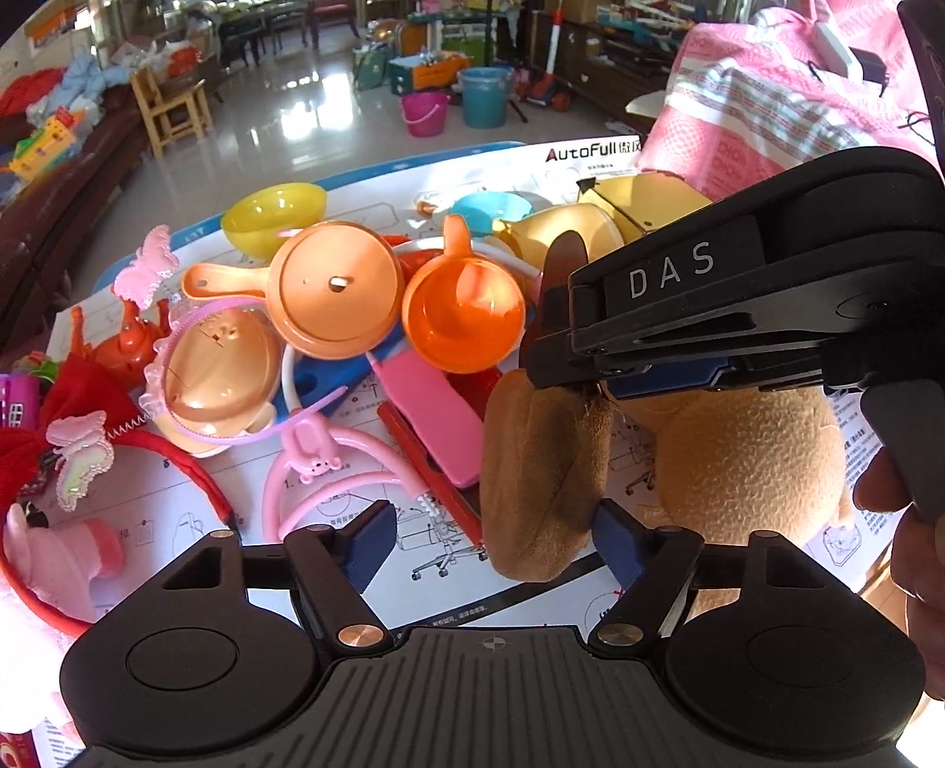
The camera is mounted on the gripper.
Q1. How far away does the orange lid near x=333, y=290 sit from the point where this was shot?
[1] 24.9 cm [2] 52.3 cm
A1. 1

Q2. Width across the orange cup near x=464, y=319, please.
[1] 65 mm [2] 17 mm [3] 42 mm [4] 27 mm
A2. 1

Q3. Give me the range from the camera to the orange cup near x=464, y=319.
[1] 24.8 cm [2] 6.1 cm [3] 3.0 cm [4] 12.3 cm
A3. 1

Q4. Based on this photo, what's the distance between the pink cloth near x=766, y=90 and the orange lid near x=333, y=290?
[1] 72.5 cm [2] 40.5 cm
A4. 2

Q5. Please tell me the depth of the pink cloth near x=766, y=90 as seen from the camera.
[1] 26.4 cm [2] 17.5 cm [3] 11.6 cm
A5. 1

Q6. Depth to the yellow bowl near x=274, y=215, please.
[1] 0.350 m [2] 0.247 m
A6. 1

